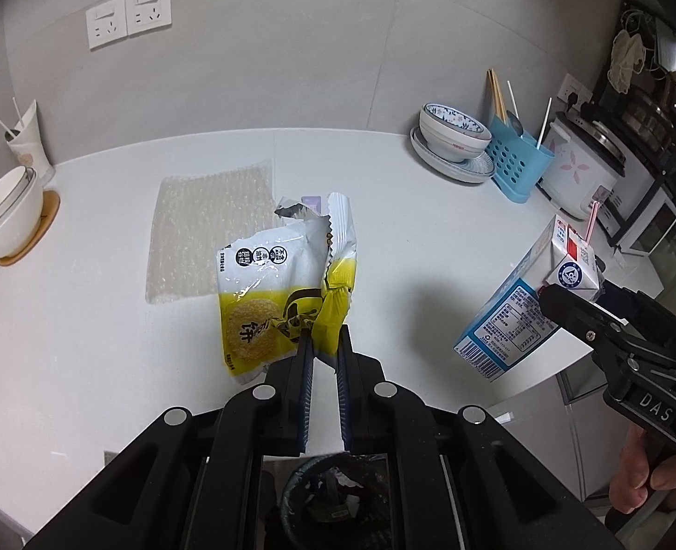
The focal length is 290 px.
Q: In this picture, how far from the camera is the spot at (326, 62)?
a: 14 cm b: 41 cm c: 24 cm
A: b
Q: Please identify which of the yellow snack wrapper located at (279, 290) and the spot at (429, 204) is nearest the camera.
a: the yellow snack wrapper located at (279, 290) b: the spot at (429, 204)
A: a
Q: Looking at this photo, is the spot at (522, 344) or the spot at (145, 408) farther from where the picture was taken?
a: the spot at (145, 408) b: the spot at (522, 344)
A: a
Q: What is the distance between the camera and the spot at (397, 176)?
a: 47 cm b: 25 cm
A: a
Q: what is distance of the spot at (341, 489) to the camera
a: 10 cm b: 61 cm c: 33 cm d: 18 cm
A: b
Q: Next, the distance between the yellow snack wrapper located at (279, 290) and the spot at (341, 489).
a: 41 cm b: 73 cm
A: b
Q: How far apart are the spot at (326, 62) and the spot at (525, 187) in real space, point to point?
a: 91 cm b: 46 cm
A: b
Q: Estimate how far from the lens the spot at (525, 187) is.
a: 6 cm b: 48 cm c: 12 cm d: 24 cm
A: b
